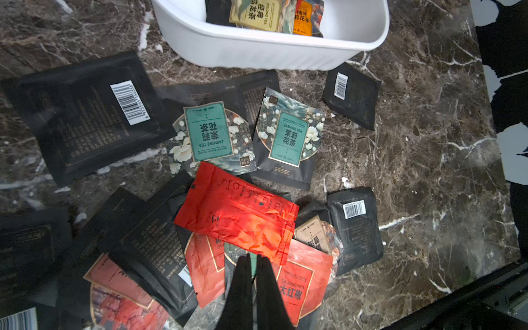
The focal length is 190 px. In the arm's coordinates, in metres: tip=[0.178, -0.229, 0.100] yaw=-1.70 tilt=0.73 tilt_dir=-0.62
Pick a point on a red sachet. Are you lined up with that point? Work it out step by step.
Red sachet: at (237, 211)
Where the gripper would land if lowered vertically: (230, 237)
Offset right in the picture ≈ 0.006 m
Offset up in the picture ≈ 0.020 m
Picture right, in the arm's axes = (cos(yaw), sin(yaw)) = (cos(-1.70), sin(-1.70)) = (-0.129, -0.992)
Picture up, in the arm's axes = (-sin(yaw), cos(yaw)) = (0.992, -0.129)
Move = offset right × picture right + offset up × picture up = 0.006 × (-0.129, -0.992) + 0.020 × (0.992, -0.129) = (0.019, -0.009) m
Goal = tip + move = (0.178, -0.229) + (0.019, -0.009) = (0.197, -0.238) m
Distance to move = √(0.019² + (-0.009)²) = 0.021 m
Lined up (within 0.02 m)? 0.021 ≥ 0.02, so no
